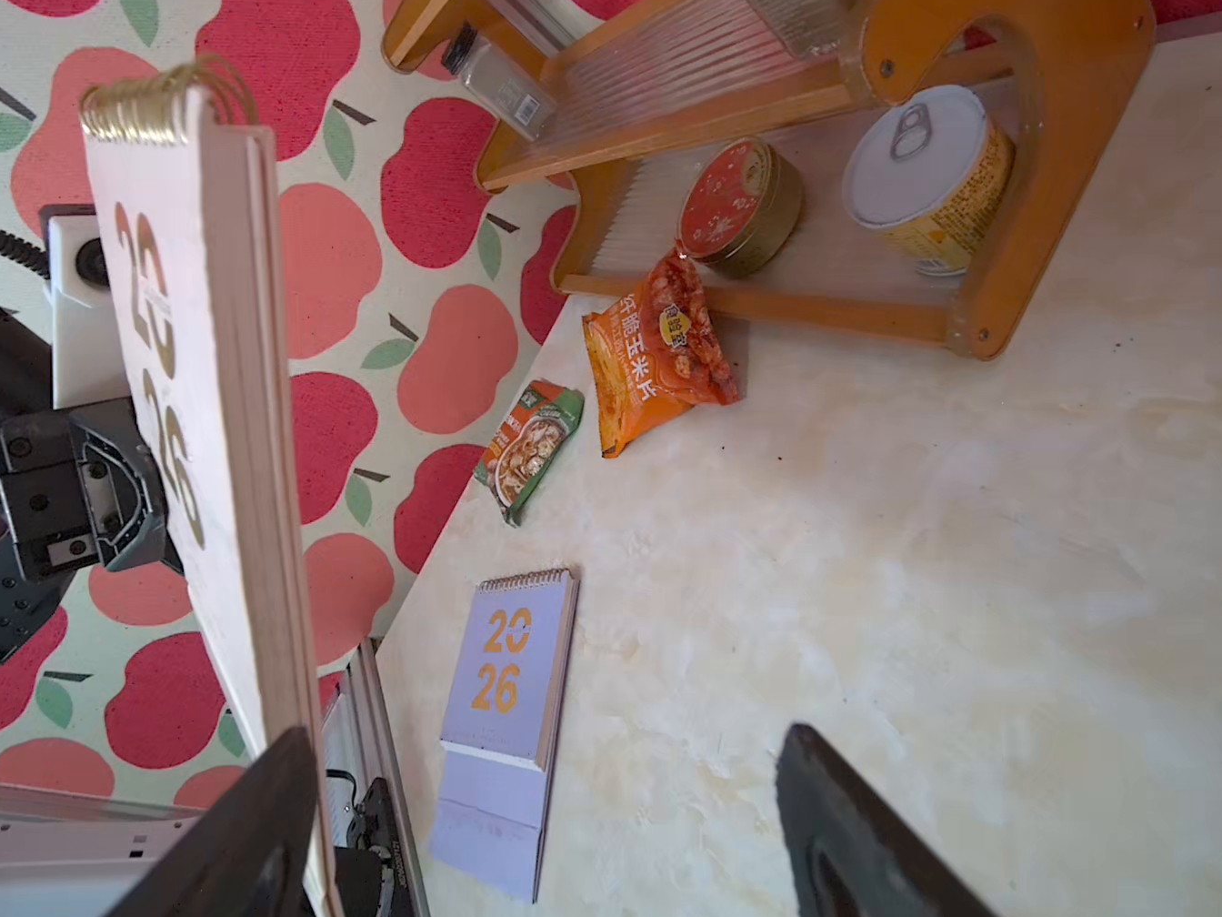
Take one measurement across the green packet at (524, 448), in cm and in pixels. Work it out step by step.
Actual size ≈ 13.4 cm
Opposite edges: (495, 498), (562, 387)
Size in pixels = √((562 − 495)² + (498 − 387)²) = 130 px
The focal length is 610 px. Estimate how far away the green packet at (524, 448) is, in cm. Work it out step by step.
Depth = focal length × actual size ÷ size in pixels = 610 × 13.4 ÷ 130 = 62.9 cm
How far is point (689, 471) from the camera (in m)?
0.462
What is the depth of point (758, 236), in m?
0.467
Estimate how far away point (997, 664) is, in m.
0.266
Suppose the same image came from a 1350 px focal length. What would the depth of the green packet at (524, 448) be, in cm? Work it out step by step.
Depth = focal length × actual size ÷ size in pixels = 1350 × 13.4 ÷ 130 = 139.2 cm
